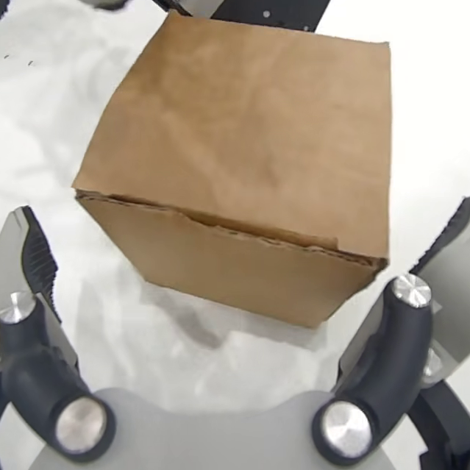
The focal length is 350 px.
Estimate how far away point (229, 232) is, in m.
0.090
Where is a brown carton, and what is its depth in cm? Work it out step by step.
Pixel: (235, 168)
Opposite edges: (88, 147), (387, 191)
Span in the image = √((387 − 88)² + (191 − 147)²) = 302 px
Actual span ≈ 7.9 cm
Distance from the camera = focal length × actual span ÷ span in the image = 350 × 7.9 ÷ 302 = 9.2 cm
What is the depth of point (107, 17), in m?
0.273
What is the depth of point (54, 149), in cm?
21.4
